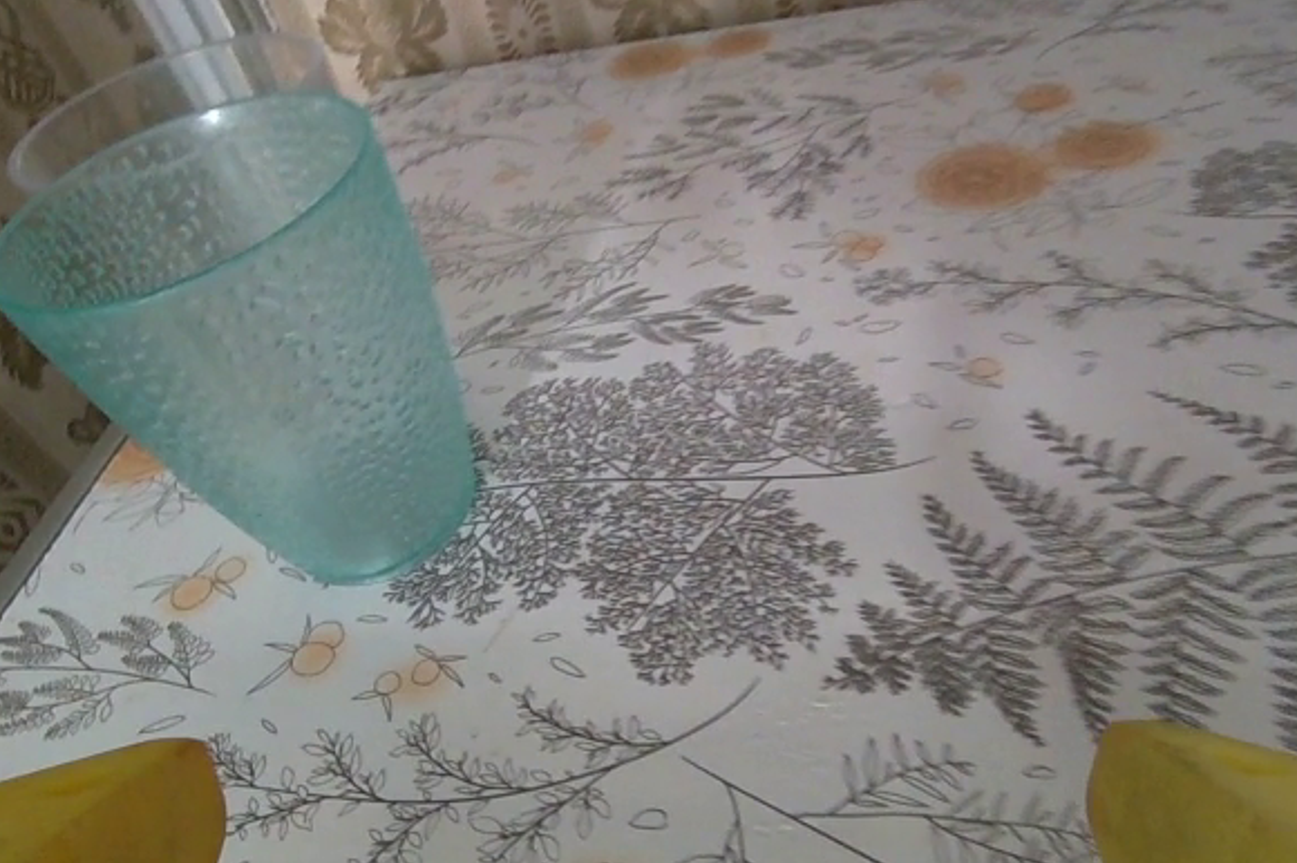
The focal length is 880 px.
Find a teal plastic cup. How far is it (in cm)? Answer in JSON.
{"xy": [222, 276], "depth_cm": 14.3}
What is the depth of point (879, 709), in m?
0.173
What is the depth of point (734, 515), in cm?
21.4
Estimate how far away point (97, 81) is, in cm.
39.0
